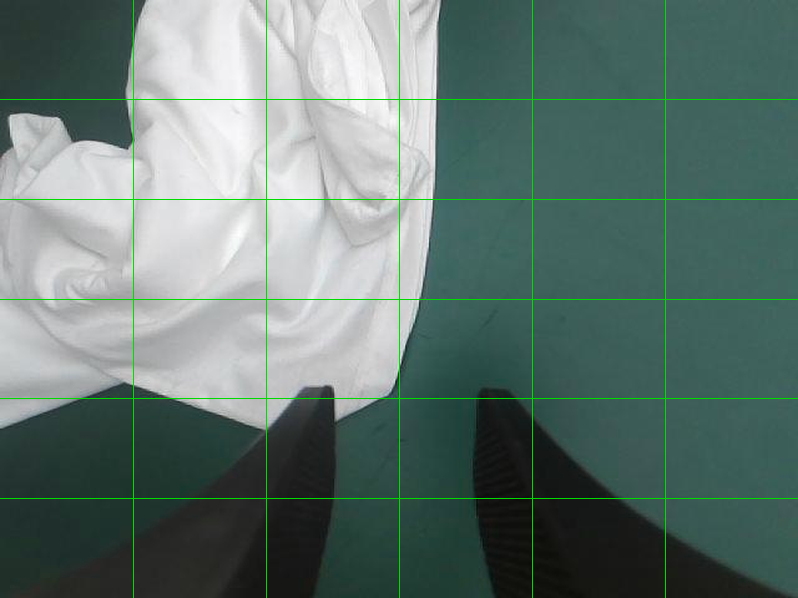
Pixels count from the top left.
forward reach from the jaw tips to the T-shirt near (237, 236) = 22.9 centimetres
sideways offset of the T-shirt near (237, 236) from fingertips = left 9.2 centimetres
